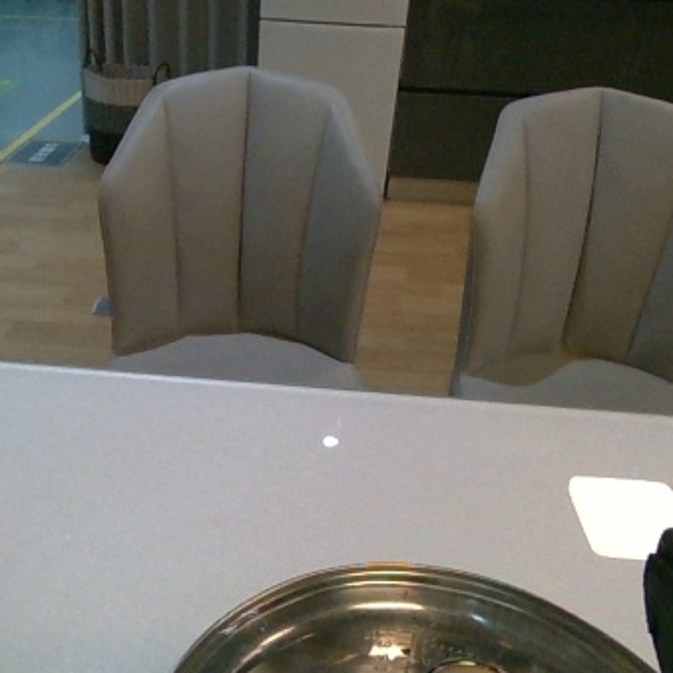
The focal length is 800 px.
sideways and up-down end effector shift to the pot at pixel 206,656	1.0 inches left and 8.3 inches down.
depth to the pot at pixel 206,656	13.7 inches.
